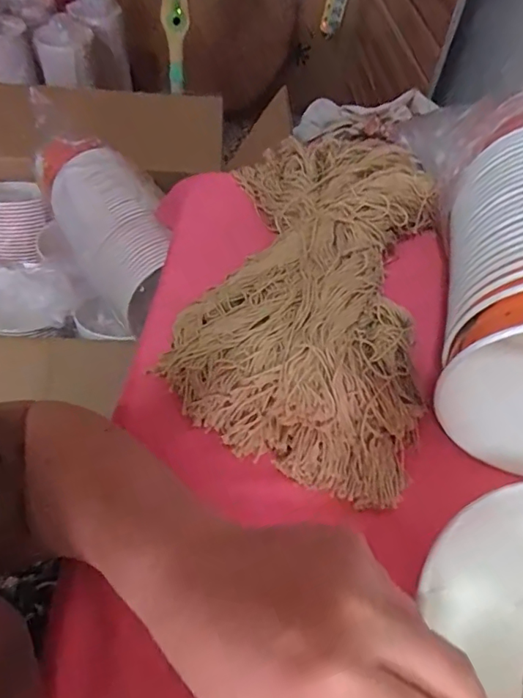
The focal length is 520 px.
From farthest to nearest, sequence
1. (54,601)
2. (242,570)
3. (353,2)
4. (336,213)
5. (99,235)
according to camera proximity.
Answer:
(353,2), (99,235), (336,213), (54,601), (242,570)

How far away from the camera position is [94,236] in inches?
32.89

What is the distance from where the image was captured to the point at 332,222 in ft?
1.546

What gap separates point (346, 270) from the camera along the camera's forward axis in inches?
16.75

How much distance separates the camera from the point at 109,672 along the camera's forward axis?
11.43 inches

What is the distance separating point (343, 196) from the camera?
486mm

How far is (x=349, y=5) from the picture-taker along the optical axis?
2.075 meters

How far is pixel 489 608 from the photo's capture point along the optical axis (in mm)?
328

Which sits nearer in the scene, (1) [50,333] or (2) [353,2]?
(1) [50,333]

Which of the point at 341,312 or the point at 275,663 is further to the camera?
the point at 341,312

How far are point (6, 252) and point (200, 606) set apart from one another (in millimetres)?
1112

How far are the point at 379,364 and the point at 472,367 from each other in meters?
0.150

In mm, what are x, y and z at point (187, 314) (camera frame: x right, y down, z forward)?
(-66, -31, 461)

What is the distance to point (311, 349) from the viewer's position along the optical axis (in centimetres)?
39.6

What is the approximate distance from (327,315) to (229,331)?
80mm

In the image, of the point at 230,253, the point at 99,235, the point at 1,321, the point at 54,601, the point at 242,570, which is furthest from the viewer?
the point at 1,321

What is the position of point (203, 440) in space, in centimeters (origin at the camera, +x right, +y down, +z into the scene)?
(-4.4, 7.0, 39.9)

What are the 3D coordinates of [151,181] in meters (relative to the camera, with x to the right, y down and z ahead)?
(-0.188, -0.288, 0.890)

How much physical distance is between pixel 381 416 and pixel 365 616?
226mm

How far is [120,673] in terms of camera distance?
29.1cm

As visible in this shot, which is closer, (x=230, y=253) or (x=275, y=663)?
(x=275, y=663)

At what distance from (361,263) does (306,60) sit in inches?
83.38

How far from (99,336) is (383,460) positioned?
593mm
